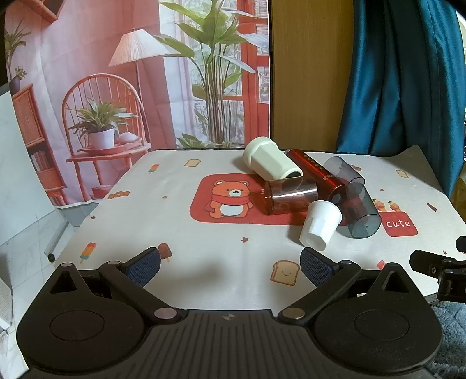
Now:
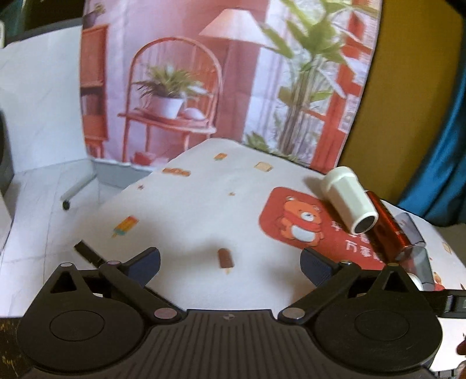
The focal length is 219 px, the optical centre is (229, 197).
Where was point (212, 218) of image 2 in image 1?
[151, 222]
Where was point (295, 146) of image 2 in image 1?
[225, 133]
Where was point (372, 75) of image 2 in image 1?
[274, 42]
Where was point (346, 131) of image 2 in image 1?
[266, 102]
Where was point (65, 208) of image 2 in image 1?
[52, 261]
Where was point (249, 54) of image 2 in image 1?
[156, 67]
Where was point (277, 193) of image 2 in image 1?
[206, 181]
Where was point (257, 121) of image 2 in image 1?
[183, 123]
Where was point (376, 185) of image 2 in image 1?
[312, 140]
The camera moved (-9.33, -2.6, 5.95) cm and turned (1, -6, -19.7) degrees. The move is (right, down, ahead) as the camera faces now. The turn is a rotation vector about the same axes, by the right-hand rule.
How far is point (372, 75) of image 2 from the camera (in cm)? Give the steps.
Match in image 1: (274, 42)
Lens distortion: too large to triangulate
Depth by eye: about 54.1 cm
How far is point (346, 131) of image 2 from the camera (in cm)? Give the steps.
Match in image 1: (266, 102)
Lens distortion: too large to triangulate
Depth by eye: about 69.7 cm
